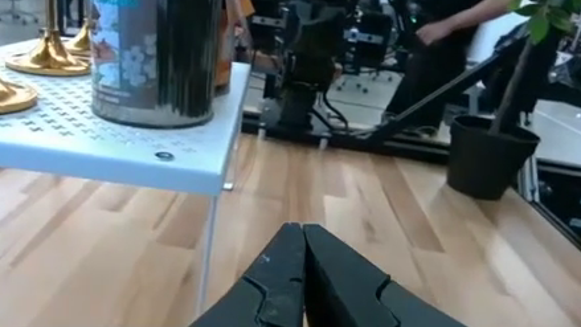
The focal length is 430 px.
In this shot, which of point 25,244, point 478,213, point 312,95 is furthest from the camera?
point 312,95

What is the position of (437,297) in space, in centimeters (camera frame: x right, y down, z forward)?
(12.8, 11.7, 37.8)

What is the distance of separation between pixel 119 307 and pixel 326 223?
0.774ft

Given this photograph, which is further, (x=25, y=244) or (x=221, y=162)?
(x=25, y=244)

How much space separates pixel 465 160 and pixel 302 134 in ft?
0.81

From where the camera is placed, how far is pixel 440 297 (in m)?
0.38

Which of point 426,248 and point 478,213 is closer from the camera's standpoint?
point 426,248

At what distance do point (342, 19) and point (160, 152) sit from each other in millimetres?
408

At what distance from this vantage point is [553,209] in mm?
793

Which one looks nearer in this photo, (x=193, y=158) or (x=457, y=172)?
(x=193, y=158)

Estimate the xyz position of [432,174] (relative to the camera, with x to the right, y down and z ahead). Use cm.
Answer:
(20.8, 1.6, 64.8)

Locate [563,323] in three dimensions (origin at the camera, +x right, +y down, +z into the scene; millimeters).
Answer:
(231, 137, 373)

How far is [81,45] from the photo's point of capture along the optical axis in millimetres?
373

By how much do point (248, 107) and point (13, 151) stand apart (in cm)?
55.3

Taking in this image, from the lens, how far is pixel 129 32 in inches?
8.54

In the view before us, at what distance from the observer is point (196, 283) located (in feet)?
1.12

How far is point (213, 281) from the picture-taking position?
1.140ft

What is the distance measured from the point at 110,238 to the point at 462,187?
1.635ft

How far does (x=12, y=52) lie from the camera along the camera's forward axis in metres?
0.33

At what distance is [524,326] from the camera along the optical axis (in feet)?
1.18

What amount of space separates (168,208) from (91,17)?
248mm

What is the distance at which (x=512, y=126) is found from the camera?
662 mm

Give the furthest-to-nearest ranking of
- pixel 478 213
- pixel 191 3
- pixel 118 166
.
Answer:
pixel 478 213 > pixel 191 3 > pixel 118 166
